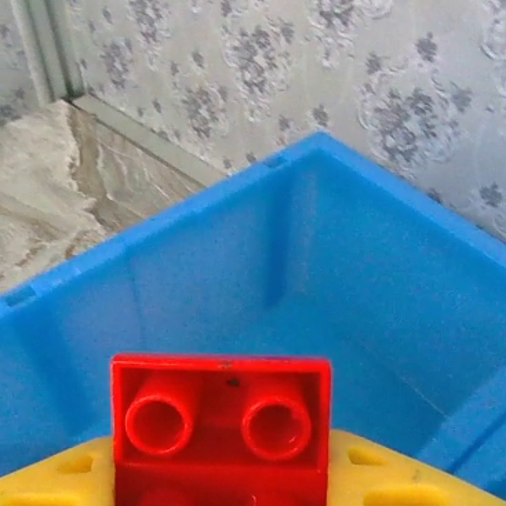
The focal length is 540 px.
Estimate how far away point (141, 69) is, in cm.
47.3
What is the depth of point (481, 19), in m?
0.250
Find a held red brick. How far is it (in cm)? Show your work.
Pixel: (221, 426)
Edge pixels: (115, 472), (327, 472)
Apparent size = 327 − 115 = 212 px
Physical size ≈ 3.0 cm
Depth = focal length × physical size ÷ apparent size = 540 × 3.0 ÷ 212 = 7.6 cm
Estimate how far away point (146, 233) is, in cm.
23.4
